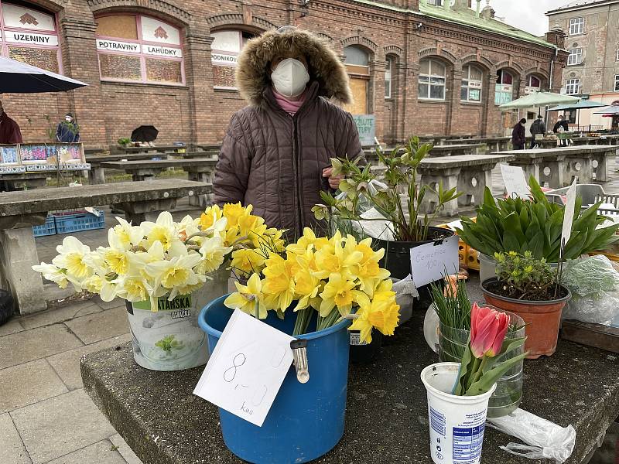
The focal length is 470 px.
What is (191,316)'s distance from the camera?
1.08 metres

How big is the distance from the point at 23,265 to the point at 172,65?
10.2 m

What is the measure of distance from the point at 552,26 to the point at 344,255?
167 feet

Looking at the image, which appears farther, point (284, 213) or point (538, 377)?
point (284, 213)

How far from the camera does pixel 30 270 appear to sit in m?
3.62

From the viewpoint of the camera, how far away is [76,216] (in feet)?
20.0

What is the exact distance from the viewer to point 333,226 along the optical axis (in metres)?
1.22

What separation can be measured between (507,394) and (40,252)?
17.9 feet

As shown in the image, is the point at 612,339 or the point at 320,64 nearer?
the point at 612,339

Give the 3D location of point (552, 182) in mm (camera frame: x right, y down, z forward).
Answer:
(4843, -993, 9281)

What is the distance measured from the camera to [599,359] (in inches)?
44.4

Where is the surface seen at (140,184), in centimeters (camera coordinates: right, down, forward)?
(-160, -45, 441)

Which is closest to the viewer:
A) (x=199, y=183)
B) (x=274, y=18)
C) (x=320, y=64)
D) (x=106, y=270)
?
(x=106, y=270)

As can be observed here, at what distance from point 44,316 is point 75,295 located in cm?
42

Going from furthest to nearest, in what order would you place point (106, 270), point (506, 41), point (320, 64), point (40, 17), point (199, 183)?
point (506, 41) > point (40, 17) > point (199, 183) > point (320, 64) > point (106, 270)

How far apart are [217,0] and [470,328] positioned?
13762 mm

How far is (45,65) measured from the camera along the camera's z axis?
417 inches

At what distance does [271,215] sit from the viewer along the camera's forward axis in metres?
2.30

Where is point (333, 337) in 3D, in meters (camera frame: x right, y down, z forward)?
(0.04, 0.17, 0.77)

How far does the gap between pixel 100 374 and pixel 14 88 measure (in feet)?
18.0

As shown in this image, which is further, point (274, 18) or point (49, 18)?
point (274, 18)

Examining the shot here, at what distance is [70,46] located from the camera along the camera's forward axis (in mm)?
10516

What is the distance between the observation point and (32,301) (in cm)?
361
